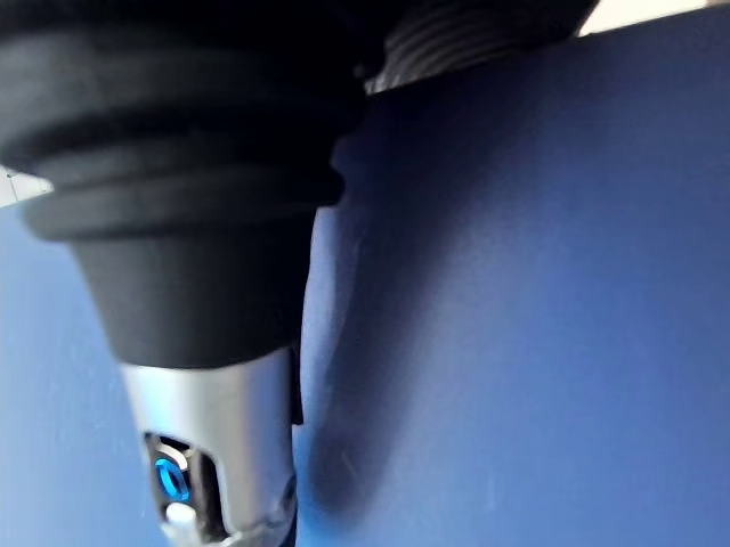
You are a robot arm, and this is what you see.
Q: Tell me the distance from the viewpoint to the point at (550, 435). Answer in a sentence.
A: It's roughly 10.9 cm from the lens.
Q: Say how far the point at (595, 76) is from the point at (124, 221). Answer in a sentence.
A: My estimate is 15.3 cm.
Q: Please estimate how far the point at (380, 384) lies from the point at (478, 246). Answer in a sentence.
A: That's roughly 6.2 cm.
